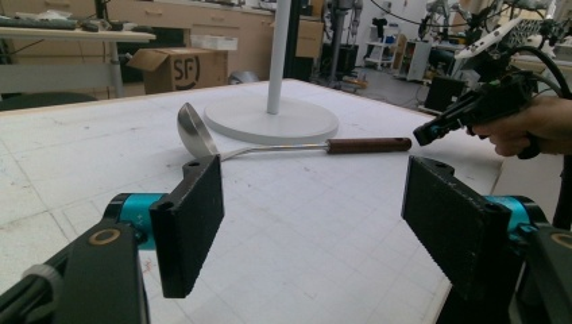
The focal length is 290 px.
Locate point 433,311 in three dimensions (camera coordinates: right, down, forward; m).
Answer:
(0.090, 0.091, 0.178)

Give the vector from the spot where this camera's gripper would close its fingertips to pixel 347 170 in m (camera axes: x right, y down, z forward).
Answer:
(0.061, 0.003, 0.223)

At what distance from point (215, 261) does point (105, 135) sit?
0.832ft

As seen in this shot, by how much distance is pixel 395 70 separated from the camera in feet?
14.76

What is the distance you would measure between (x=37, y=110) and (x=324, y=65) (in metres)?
3.61

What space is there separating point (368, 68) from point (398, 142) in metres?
4.77

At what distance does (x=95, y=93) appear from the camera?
2.08 metres

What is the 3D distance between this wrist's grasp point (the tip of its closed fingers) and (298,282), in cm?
10.1

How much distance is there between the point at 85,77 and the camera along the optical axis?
180.8cm

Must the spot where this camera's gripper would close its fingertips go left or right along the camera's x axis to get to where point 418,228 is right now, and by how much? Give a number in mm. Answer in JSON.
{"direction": "right", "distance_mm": 38}

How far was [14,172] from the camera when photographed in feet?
0.87

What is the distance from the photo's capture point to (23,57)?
1926 mm

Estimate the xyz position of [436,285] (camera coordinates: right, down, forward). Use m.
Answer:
(0.101, 0.083, 0.196)

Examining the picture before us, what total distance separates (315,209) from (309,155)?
0.367ft

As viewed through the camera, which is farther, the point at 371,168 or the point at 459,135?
the point at 459,135

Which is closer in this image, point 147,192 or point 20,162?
point 147,192

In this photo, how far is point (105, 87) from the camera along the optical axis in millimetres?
1970

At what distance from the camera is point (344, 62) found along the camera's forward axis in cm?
381.1

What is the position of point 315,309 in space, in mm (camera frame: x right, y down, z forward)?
(17, 86, 171)

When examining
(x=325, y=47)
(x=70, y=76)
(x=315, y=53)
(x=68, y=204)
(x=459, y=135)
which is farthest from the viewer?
(x=325, y=47)

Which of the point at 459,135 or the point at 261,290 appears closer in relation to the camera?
the point at 261,290

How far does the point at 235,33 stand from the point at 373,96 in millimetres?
1671

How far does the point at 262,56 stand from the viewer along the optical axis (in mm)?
3374

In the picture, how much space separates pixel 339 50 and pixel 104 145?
369.9 centimetres

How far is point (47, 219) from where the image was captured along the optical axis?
215 millimetres

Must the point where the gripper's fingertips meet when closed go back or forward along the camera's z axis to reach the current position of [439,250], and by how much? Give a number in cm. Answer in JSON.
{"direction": "back", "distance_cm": 2.5}

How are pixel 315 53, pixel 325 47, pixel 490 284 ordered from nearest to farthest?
pixel 490 284
pixel 315 53
pixel 325 47
